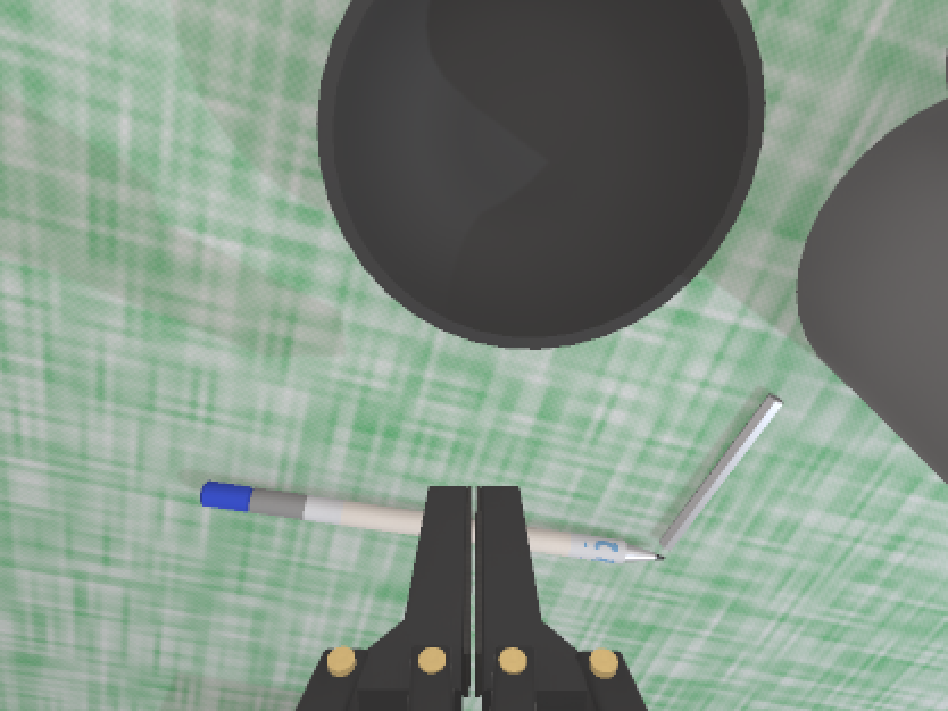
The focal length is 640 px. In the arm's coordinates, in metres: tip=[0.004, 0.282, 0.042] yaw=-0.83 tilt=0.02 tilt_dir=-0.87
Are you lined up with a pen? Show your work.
Pen: at (403, 521)
Going straight down, the gripper lands at: (472, 410)
Error right in the picture ≈ -0.021 m
Error up in the picture ≈ -0.036 m
Picture right, in the arm's axes = (cos(yaw), sin(yaw)) = (cos(-0.83), sin(-0.83)) = (0.675, -0.738)
Picture up, in the arm's axes = (-sin(yaw), cos(yaw)) = (0.738, 0.675)
Move = error right × picture right + error up × picture up = -0.021 × (0.675, -0.738) + (-0.036) × (0.738, 0.675) = (-0.041, -0.009) m
Target = tip + move = (0.004, 0.282) + (-0.041, -0.009) = (-0.037, 0.273) m
Length of the move = √((-0.041)² + (-0.009)²) = 0.042 m
Lined up (within 0.02 m)? 0.042 ≥ 0.02, so no
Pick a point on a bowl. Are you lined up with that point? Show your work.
Bowl: at (542, 114)
Going straight down, the gripper lands at: (472, 410)
Error right in the picture ≈ 0.015 m
Error up in the picture ≈ 0.084 m
Picture right, in the arm's axes = (cos(yaw), sin(yaw)) = (cos(-0.83), sin(-0.83)) = (0.675, -0.738)
Picture up, in the arm's axes = (-sin(yaw), cos(yaw)) = (0.738, 0.675)
Move = error right × picture right + error up × picture up = 0.015 × (0.675, -0.738) + 0.084 × (0.738, 0.675) = (0.072, 0.046) m
Target = tip + move = (0.004, 0.282) + (0.072, 0.046) = (0.076, 0.328) m
Length of the move = √(0.072² + 0.046²) = 0.085 m
Lined up (within 0.02 m)? 0.085 ≥ 0.02, so no
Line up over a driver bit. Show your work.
Driver bit: at (721, 471)
Going straight down, the gripper lands at: (472, 410)
Error right in the picture ≈ 0.076 m
Error up in the picture ≈ -0.019 m
Picture right, in the arm's axes = (cos(yaw), sin(yaw)) = (cos(-0.83), sin(-0.83)) = (0.675, -0.738)
Picture up, in the arm's axes = (-sin(yaw), cos(yaw)) = (0.738, 0.675)
Move = error right × picture right + error up × picture up = 0.076 × (0.675, -0.738) + (-0.019) × (0.738, 0.675) = (0.037, -0.069) m
Target = tip + move = (0.004, 0.282) + (0.037, -0.069) = (0.041, 0.213) m
Length of the move = √(0.037² + (-0.069)²) = 0.078 m
Lined up to begin with (within 0.02 m)? 0.078 ≥ 0.02, so no
